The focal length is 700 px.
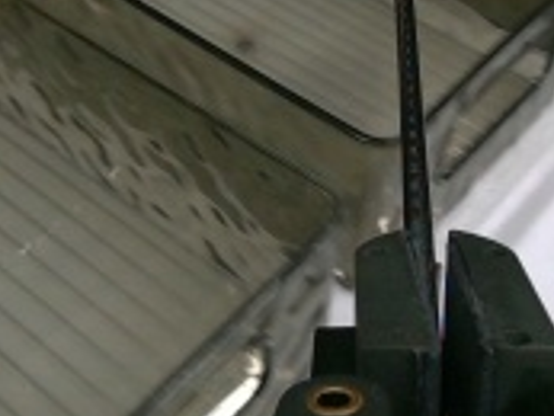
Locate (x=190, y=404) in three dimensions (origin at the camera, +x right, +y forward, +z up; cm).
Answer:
(-1.9, 15.6, -4.4)

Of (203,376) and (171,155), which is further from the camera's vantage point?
(171,155)

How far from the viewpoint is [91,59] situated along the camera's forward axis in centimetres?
22.4

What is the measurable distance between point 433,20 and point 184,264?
0.184 metres

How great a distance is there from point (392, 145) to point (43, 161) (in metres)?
0.157

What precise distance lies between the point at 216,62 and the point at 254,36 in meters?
0.135

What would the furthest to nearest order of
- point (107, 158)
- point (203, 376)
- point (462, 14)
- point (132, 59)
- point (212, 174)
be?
1. point (462, 14)
2. point (107, 158)
3. point (132, 59)
4. point (212, 174)
5. point (203, 376)

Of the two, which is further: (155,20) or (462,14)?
(462,14)

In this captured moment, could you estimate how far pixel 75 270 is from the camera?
0.254 m

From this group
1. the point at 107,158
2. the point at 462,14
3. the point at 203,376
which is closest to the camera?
the point at 203,376

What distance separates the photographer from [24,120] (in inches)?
11.62

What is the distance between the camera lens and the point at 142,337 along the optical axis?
23.7 centimetres

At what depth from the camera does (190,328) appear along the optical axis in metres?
0.238

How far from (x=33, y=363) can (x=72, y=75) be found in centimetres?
9.4

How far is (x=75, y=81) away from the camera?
0.240m

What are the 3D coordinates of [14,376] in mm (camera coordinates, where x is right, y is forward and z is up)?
(-82, 229, -54)

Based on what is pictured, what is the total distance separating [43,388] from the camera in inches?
8.90

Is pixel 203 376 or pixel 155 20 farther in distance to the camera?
pixel 155 20

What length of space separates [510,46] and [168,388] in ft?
0.498

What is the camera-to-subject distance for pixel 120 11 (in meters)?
0.232

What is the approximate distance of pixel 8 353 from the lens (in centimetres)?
23.4

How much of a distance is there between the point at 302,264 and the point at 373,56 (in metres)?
0.189

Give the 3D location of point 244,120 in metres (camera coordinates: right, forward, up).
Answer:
(-0.009, 0.219, 0.027)
